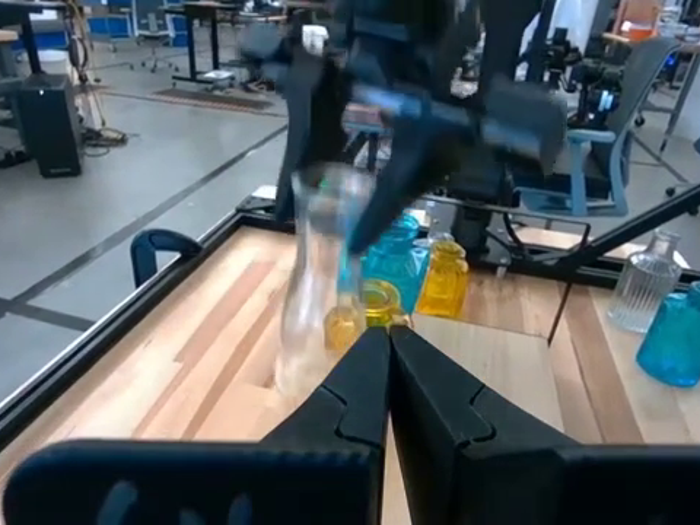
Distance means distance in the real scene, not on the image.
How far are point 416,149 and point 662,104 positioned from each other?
5.99 metres

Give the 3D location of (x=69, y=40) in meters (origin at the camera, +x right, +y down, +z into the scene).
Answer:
(-2.710, -2.147, 4.528)

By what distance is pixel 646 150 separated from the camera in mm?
4423

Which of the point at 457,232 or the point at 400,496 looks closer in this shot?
the point at 400,496

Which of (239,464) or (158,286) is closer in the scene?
(239,464)

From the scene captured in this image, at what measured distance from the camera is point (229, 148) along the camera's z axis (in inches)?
157.64

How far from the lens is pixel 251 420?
0.43 meters

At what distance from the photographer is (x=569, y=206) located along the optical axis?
198.0 centimetres

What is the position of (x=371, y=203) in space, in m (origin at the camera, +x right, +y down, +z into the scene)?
(0.011, -0.029, 0.236)

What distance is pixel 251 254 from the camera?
703 millimetres

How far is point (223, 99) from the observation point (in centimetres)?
539.9

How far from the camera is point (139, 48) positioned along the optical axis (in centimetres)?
611.7

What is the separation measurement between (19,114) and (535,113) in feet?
12.22

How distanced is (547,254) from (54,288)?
83.77 inches

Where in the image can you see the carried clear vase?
[314,270]

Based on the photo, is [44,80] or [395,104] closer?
[395,104]

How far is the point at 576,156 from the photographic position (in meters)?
2.04

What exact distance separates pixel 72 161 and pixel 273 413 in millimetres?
3468
